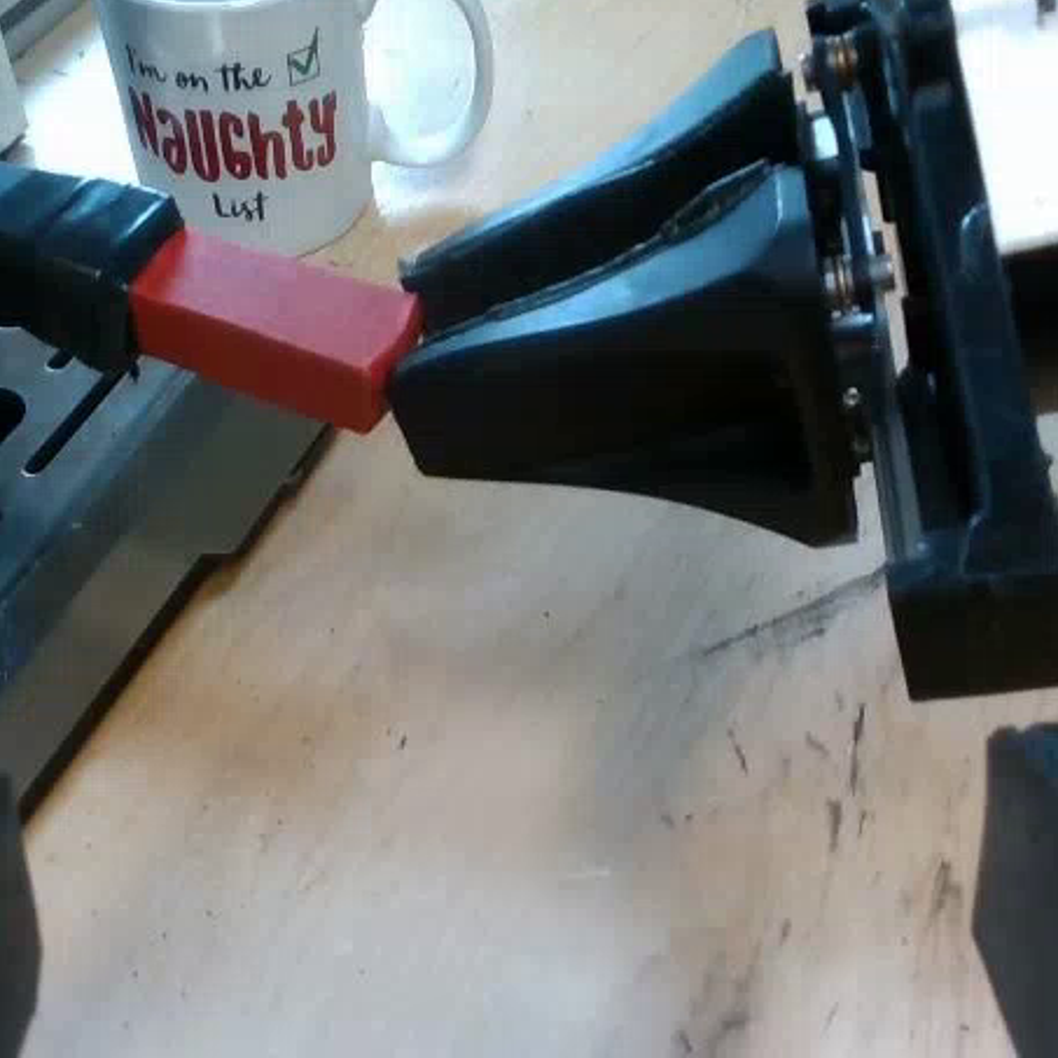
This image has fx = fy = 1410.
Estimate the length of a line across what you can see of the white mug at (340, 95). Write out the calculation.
True span ≈ 12.2 cm
Edges: (120, 95), (489, 95)
Span in pixels = 489 - 120 = 369 px
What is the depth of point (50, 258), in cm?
23.9
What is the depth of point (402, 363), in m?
0.23
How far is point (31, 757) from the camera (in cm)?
32.4
